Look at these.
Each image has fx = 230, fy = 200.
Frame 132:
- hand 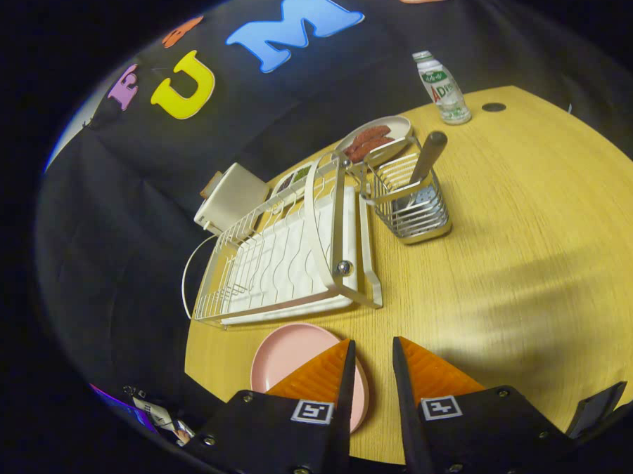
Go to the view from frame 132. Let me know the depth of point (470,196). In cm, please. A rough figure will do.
24cm
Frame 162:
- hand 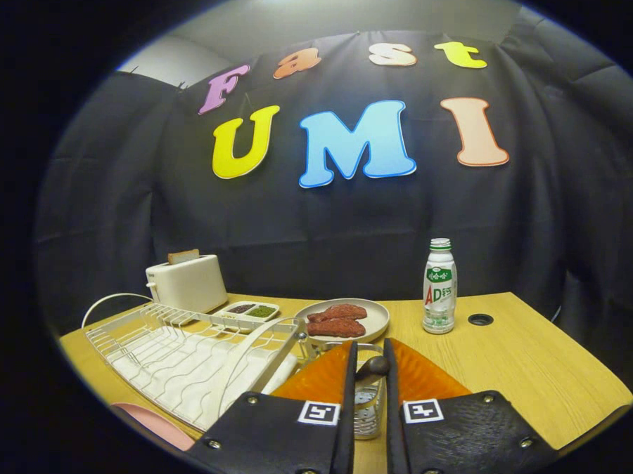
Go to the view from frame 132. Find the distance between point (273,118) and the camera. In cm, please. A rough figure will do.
62cm
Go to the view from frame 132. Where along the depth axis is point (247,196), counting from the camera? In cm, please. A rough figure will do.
66cm
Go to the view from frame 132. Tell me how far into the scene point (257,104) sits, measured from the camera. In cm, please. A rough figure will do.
58cm
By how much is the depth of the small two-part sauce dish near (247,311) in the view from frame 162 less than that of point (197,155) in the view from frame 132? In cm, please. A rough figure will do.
21cm
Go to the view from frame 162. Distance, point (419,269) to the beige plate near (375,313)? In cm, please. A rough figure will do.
19cm
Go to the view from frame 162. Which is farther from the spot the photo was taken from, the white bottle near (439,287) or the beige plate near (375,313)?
the beige plate
